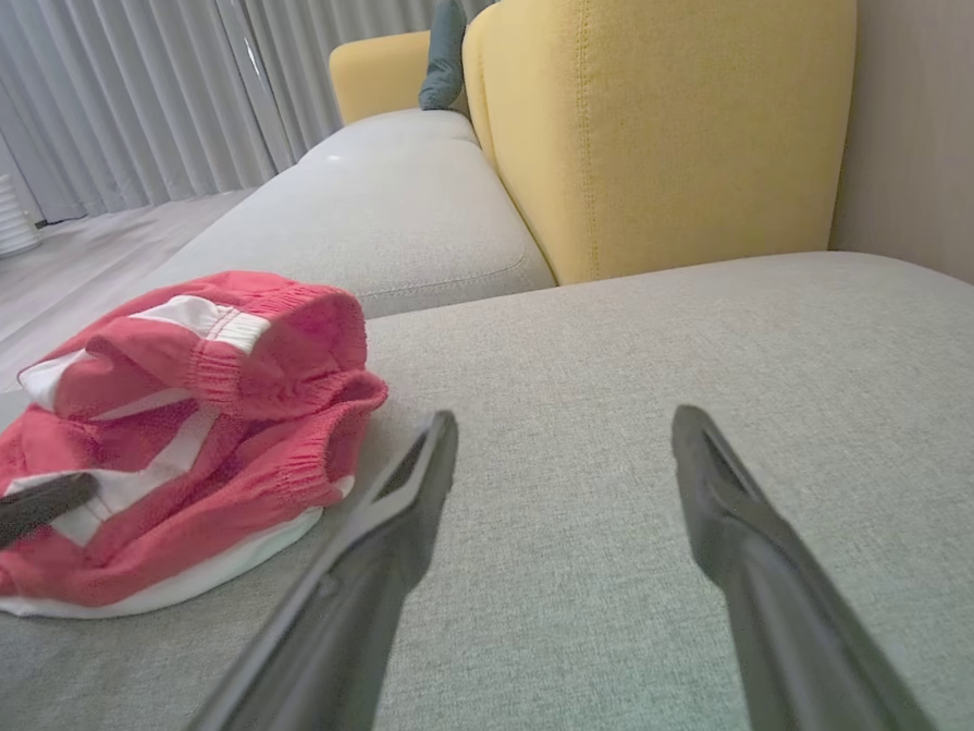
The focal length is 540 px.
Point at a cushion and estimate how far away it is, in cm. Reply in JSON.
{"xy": [384, 220], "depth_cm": 74.4}
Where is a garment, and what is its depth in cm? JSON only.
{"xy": [205, 400], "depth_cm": 19.9}
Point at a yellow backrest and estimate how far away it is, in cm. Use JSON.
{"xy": [660, 57], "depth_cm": 48.3}
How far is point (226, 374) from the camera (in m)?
0.196
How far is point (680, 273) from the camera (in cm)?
46.3
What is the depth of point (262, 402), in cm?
21.3
